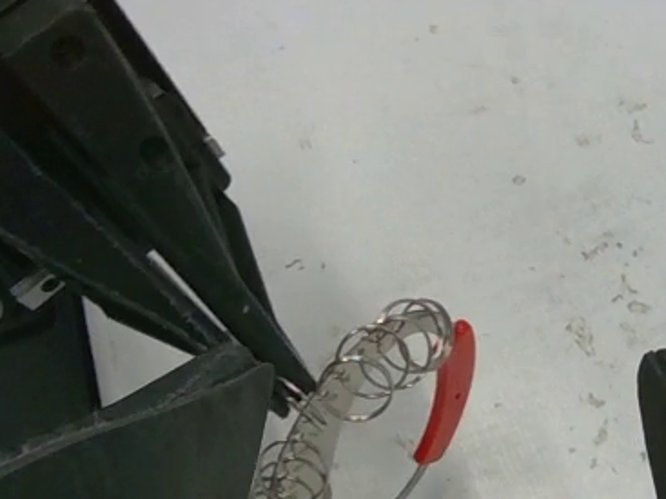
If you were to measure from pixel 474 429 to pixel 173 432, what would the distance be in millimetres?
266

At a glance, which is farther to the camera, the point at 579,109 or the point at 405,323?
the point at 579,109

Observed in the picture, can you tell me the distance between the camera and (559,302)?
38.2 centimetres

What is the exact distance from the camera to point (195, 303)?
0.738 ft

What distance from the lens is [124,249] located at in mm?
217

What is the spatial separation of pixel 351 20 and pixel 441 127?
0.378 feet

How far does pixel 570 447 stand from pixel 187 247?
8.21 inches

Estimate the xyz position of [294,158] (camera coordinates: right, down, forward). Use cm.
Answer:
(-2.0, -5.2, 46.7)

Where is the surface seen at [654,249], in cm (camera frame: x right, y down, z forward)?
(16.6, 0.0, 38.8)

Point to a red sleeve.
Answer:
(443, 392)

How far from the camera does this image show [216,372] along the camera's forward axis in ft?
0.424

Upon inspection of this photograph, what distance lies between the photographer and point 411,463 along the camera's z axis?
354 mm

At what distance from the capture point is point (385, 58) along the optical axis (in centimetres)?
50.1

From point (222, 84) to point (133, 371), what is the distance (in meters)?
0.196

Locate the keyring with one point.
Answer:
[340,458]

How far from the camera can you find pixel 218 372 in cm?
13.0

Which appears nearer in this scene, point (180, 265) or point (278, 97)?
point (180, 265)

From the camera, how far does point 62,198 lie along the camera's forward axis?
0.685 feet

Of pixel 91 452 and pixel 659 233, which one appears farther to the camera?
pixel 659 233
